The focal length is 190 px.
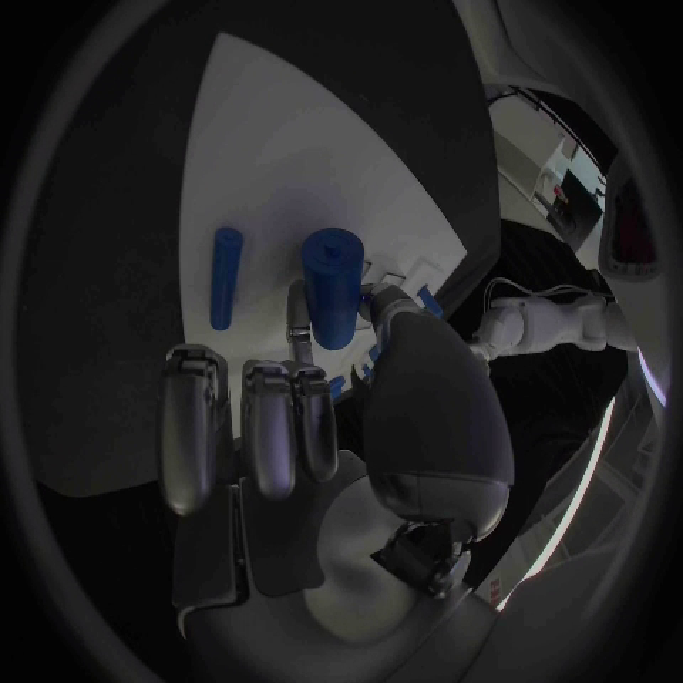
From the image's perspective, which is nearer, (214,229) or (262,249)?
(214,229)

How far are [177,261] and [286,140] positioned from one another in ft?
0.245

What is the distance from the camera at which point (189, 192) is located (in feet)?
0.200

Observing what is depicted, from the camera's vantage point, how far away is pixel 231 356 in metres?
0.148

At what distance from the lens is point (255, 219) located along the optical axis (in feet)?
0.294

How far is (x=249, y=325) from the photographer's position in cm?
13.9

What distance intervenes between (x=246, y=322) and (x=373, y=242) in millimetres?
115

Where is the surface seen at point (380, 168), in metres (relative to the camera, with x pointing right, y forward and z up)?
(0.029, 0.106, 0.092)

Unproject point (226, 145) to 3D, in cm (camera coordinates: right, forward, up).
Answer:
(-4.7, 5.8, 6.8)

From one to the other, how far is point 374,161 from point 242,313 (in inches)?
4.83

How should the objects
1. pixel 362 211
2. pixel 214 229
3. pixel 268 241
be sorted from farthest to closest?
1. pixel 362 211
2. pixel 268 241
3. pixel 214 229

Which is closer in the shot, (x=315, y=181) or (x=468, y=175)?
(x=315, y=181)

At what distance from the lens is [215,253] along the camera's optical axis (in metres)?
0.078

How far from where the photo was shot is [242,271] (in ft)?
0.347

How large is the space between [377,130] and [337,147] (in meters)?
0.029

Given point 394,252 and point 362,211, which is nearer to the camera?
point 362,211

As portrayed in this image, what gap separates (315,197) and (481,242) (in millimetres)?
389

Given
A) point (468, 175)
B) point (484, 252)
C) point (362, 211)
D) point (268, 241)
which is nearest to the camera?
point (268, 241)

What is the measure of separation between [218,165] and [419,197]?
0.502 feet

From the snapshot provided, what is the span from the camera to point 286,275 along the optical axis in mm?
128

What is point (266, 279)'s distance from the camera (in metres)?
0.121

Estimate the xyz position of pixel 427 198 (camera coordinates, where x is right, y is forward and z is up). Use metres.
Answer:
(0.085, 0.148, 0.106)

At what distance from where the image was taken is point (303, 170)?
0.085 m
